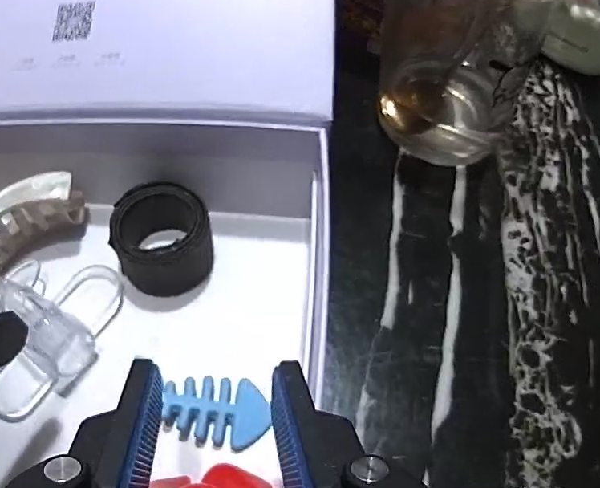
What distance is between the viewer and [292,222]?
224 millimetres

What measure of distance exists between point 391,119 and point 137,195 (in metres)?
0.139

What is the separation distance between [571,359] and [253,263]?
0.151 meters

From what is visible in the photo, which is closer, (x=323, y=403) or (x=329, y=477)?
(x=329, y=477)

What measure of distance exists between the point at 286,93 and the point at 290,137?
0.017 metres

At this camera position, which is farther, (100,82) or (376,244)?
(376,244)

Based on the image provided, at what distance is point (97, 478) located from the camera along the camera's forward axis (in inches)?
2.78

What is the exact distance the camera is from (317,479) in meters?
0.079

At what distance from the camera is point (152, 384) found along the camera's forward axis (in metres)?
0.103

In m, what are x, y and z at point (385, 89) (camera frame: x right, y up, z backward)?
(0.047, 0.081, -0.252)

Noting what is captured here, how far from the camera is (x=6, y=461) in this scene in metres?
0.152

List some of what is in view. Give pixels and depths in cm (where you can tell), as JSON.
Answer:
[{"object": "spoon", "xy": [410, 118], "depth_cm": 24.7}, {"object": "black marble table", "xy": [507, 339], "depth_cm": 20.0}, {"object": "open lilac box", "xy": [318, 210]}, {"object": "black coiled band", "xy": [162, 250]}, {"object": "clear plastic clip", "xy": [50, 331]}]

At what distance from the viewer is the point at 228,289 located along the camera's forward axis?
0.204m

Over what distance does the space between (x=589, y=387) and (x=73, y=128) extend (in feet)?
0.823

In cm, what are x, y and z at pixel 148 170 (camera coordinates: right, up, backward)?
(-6.4, 3.2, -20.4)

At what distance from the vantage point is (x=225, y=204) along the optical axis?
0.219 m

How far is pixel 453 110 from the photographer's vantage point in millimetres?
230

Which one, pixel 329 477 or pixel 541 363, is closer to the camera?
pixel 329 477
